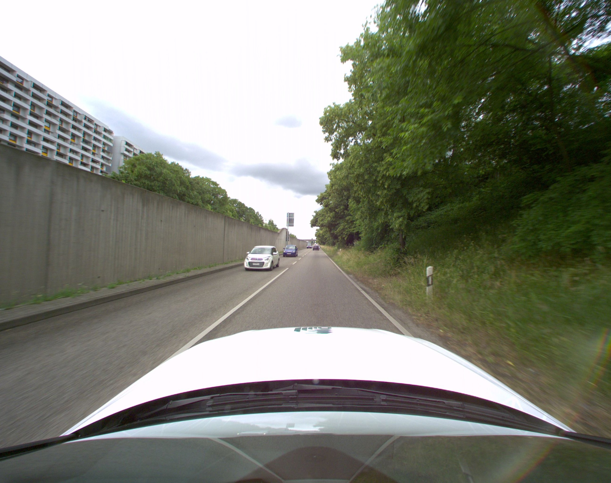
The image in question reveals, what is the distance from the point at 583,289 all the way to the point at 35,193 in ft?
33.7

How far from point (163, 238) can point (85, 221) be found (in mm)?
3261

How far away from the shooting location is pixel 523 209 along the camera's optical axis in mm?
5791

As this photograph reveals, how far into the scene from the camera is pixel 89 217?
252 inches

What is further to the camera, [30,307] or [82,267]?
[82,267]

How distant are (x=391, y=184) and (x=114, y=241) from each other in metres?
9.49

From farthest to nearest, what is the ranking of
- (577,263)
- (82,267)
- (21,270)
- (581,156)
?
(581,156), (82,267), (21,270), (577,263)

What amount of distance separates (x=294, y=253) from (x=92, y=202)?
2338cm

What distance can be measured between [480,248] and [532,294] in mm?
4721

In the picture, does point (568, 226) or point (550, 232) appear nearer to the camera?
point (568, 226)

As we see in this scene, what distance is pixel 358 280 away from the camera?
9.85 m

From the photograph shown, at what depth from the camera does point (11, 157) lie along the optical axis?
479cm

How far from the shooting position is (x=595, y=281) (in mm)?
3048

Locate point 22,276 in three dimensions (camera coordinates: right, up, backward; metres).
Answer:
(-6.30, -0.79, -5.01)

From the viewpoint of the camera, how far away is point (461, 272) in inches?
270

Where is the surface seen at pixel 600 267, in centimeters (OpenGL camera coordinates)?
(438, -40, -344)

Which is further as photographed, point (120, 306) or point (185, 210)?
point (185, 210)

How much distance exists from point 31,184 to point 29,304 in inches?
102

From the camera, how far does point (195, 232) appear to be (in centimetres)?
1197

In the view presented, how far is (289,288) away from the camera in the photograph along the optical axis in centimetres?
791

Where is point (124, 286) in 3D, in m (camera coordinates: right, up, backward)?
(-5.67, -1.40, -7.01)

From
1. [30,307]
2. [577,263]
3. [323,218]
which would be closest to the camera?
[577,263]

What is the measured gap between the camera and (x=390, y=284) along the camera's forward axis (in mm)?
7137
